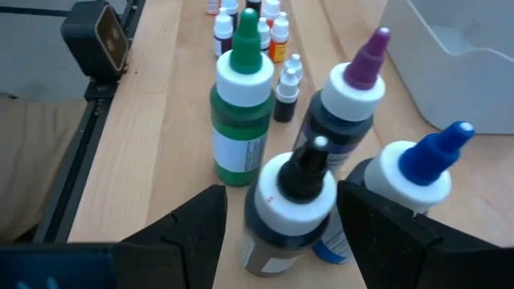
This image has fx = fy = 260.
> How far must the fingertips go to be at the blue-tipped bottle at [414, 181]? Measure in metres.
0.048 metres.
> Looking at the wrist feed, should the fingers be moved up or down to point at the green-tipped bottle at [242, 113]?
Up.
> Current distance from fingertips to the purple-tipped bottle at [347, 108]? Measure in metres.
0.048 metres.
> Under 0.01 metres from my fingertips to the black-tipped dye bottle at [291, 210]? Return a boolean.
False
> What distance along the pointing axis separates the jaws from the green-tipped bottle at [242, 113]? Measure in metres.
0.028 metres.
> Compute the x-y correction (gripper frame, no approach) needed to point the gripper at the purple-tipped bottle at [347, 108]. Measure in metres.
Right 0.031 metres, up 0.029 metres.
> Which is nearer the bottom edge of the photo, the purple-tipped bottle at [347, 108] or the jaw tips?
The jaw tips.
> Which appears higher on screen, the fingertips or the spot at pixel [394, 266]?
The fingertips.
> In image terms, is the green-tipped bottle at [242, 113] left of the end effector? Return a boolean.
True
